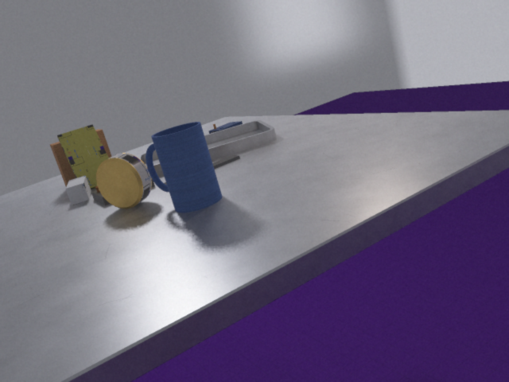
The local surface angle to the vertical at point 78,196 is 0 degrees.
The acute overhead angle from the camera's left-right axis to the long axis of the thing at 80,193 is 75 degrees.
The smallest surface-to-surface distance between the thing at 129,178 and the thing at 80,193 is 12.2cm.
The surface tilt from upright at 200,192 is 0 degrees.
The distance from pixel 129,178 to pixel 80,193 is 20.3cm.
